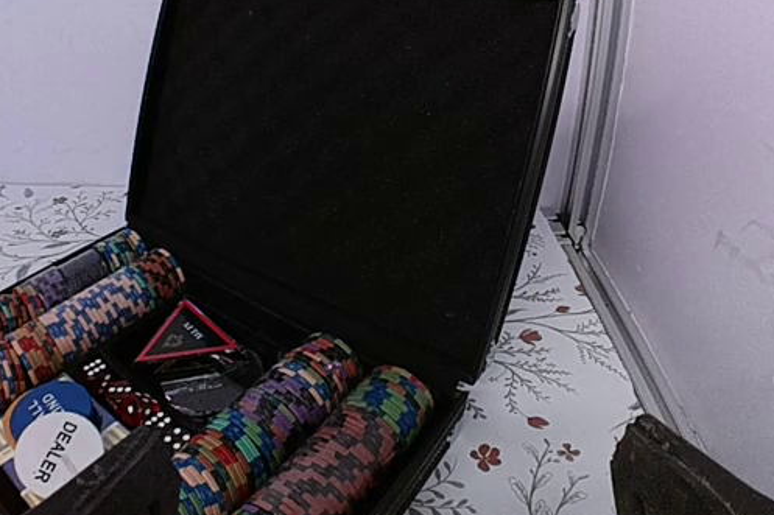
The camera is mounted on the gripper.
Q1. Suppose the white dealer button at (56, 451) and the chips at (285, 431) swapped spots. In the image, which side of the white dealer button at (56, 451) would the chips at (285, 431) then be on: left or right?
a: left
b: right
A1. a: left

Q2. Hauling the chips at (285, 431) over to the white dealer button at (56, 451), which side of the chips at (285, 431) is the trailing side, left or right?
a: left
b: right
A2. b: right

